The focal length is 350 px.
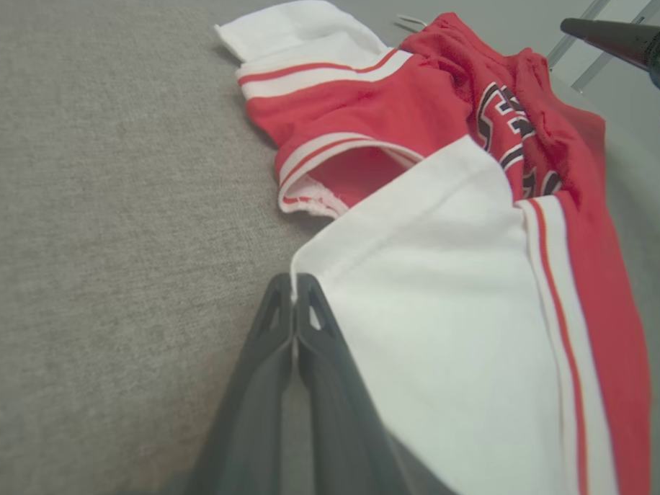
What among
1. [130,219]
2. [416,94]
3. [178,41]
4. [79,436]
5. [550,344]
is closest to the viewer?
[79,436]

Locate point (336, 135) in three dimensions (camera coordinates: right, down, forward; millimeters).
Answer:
(2, -45, 141)

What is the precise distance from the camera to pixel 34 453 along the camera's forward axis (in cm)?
7.3

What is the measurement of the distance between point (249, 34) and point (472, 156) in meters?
0.132

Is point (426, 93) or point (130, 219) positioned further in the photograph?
point (426, 93)

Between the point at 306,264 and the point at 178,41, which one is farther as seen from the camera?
the point at 178,41

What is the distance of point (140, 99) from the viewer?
13.8 centimetres

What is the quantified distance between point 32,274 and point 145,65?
0.112 meters

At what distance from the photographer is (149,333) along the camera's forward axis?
0.310ft

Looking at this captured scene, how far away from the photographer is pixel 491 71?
0.766 feet

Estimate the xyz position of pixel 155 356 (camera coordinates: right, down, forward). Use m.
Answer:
(-0.047, 0.029, 0.093)

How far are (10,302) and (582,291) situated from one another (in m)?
0.202

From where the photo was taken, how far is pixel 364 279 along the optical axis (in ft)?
0.399

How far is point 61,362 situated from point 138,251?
3.6 centimetres

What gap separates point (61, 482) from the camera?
7.3 cm

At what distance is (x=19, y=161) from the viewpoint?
102 millimetres

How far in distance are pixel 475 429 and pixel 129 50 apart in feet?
0.683

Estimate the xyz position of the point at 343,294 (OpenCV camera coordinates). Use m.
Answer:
(0.004, 0.015, 0.116)

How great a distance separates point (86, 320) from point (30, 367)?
0.016 metres

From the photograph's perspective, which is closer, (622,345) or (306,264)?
(306,264)

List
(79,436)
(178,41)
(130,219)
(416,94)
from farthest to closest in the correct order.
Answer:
(416,94), (178,41), (130,219), (79,436)

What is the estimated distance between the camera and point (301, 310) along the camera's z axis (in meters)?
0.085

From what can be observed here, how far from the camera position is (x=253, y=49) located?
0.592 feet
